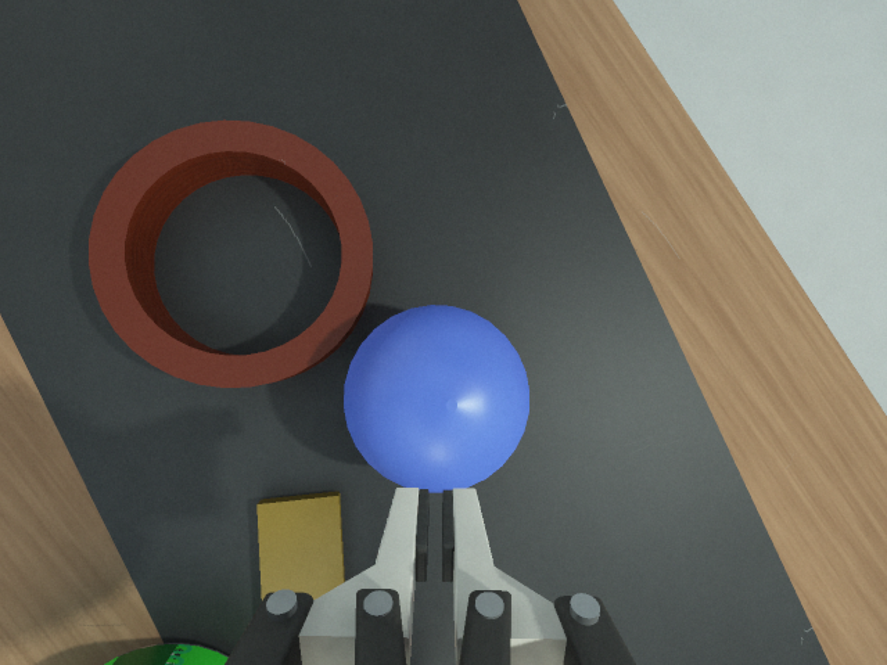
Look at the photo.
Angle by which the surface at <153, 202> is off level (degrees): 90
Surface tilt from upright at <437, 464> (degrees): 54
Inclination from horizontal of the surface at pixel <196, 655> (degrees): 90
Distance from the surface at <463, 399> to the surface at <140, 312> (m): 0.12
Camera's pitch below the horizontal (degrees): 81
